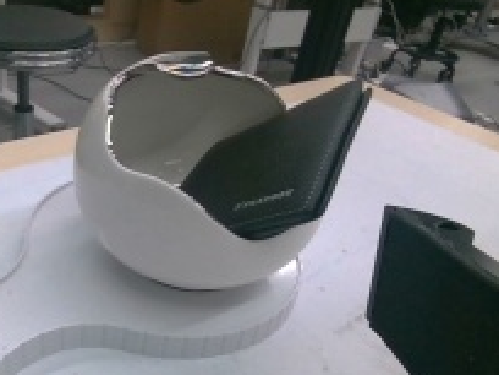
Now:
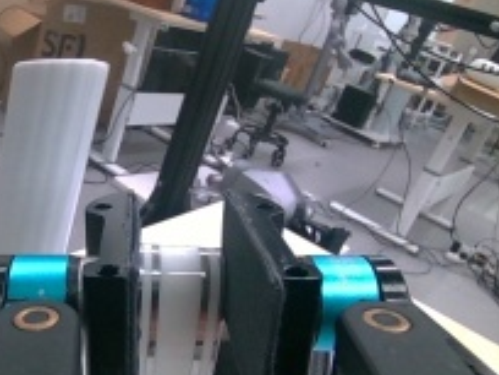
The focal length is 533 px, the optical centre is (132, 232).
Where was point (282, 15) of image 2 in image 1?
out of view
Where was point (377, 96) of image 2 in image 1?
out of view
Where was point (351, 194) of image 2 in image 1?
out of view
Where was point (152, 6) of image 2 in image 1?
out of view
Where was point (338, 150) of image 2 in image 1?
out of view
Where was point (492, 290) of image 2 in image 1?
out of view
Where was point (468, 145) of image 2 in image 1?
out of view
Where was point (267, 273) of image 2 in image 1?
on the gripper
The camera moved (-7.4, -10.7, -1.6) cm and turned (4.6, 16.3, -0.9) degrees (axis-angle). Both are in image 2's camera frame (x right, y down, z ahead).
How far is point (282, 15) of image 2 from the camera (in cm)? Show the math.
Match in image 1: out of view, so can't triangulate
Estimated depth ≈ 400.0 cm
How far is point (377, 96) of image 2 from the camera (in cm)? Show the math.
Match in image 1: out of view, so can't triangulate
Estimated depth ≈ 435.8 cm
